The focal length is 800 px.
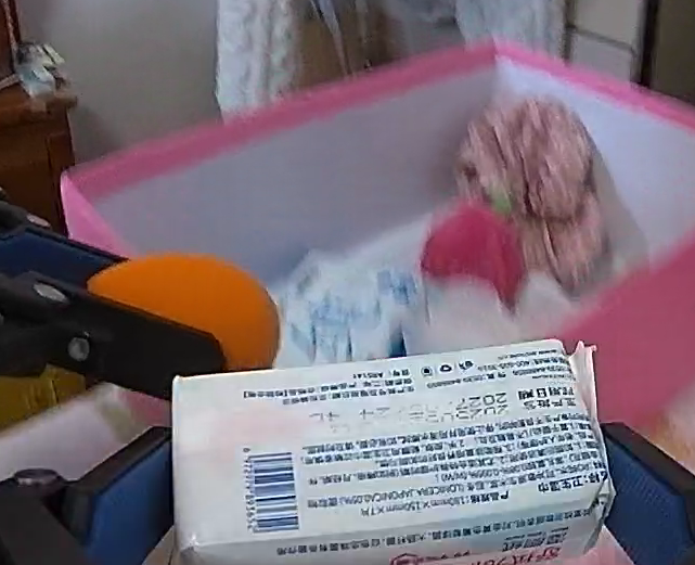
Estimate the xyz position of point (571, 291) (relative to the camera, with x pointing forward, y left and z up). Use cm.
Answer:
(42.6, -12.1, -0.5)

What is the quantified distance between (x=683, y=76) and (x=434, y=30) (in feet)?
1.65

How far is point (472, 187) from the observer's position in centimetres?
45.6

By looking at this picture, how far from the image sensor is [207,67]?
163.8 cm

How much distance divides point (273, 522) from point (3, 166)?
3.818ft

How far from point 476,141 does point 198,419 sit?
0.36 metres

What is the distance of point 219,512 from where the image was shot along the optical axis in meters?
0.12

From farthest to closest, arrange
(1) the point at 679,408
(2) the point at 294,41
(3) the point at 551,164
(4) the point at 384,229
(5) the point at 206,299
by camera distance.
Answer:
1. (2) the point at 294,41
2. (4) the point at 384,229
3. (3) the point at 551,164
4. (1) the point at 679,408
5. (5) the point at 206,299

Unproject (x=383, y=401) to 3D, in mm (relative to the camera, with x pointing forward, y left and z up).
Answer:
(131, -6, -19)

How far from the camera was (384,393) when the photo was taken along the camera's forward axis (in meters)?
0.13

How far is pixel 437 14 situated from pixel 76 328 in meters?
1.43

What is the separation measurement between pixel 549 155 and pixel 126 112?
1308mm

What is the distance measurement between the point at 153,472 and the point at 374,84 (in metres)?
0.33

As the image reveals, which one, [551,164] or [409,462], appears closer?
[409,462]

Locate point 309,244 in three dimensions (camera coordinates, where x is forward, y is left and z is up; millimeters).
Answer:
(447, 21, 21)

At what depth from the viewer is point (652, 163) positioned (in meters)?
0.42

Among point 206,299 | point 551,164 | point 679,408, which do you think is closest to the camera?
point 206,299

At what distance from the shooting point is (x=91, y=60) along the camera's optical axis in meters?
1.49

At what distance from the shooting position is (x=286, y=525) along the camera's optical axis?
118mm

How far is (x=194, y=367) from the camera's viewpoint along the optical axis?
0.585ft

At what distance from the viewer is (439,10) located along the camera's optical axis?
4.754ft
